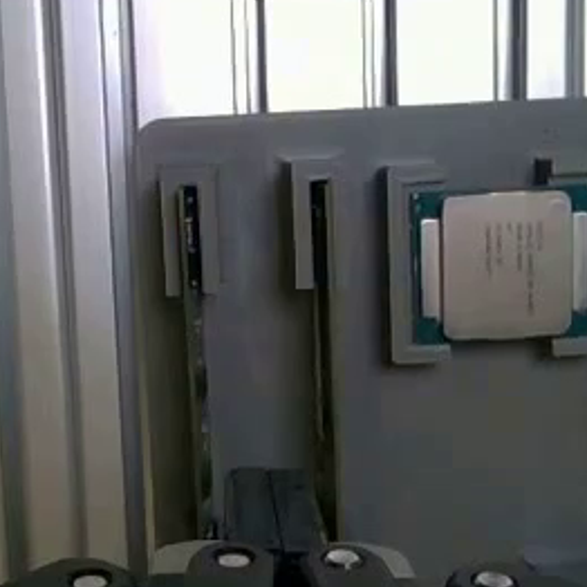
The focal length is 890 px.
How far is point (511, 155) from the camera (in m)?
0.263
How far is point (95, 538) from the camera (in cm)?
28.5
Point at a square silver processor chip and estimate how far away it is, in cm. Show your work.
Pixel: (507, 243)
Edge pixels: (505, 194), (509, 337)
Size in the image = sqrt((509 - 505)^2 + (337 - 194)^2) = 143 px
Actual size: about 4.1 cm
Distance from the camera = focal length * actual size / size in the image = 890 * 4.1 / 143 = 25.5 cm
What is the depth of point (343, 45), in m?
0.267
